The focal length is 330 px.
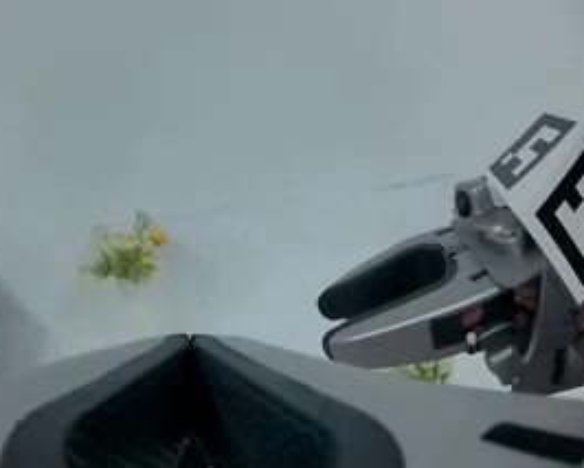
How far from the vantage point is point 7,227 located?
1.642ft

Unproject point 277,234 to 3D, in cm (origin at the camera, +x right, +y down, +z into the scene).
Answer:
(-3.1, 0.1, 76.4)

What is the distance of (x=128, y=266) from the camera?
500 millimetres

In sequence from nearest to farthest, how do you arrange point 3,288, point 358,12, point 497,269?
point 497,269 → point 3,288 → point 358,12

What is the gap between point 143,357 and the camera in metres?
0.091

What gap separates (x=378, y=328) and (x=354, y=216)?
2.210 ft

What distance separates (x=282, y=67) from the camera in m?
0.687

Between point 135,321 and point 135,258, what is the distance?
0.173 metres

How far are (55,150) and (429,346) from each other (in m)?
0.655

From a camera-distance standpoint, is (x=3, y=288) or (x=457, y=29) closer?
(x=3, y=288)

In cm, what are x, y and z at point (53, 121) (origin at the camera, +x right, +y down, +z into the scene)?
(-45.1, -20.8, 49.9)

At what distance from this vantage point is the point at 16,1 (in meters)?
0.400

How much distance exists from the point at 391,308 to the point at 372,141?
0.706 meters

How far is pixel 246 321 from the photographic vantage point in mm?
776

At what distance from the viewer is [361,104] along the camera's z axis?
0.799m

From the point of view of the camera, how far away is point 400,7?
0.807m

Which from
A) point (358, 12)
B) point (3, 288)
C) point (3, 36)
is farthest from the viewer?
point (358, 12)

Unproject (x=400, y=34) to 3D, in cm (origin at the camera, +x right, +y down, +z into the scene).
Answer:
(32.3, -52.2, 82.0)

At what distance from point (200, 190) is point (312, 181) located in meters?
0.264

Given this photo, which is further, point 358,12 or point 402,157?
point 402,157

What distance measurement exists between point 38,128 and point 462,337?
69.6 centimetres

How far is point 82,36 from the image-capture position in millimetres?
484

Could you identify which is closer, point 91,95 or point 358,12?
point 91,95
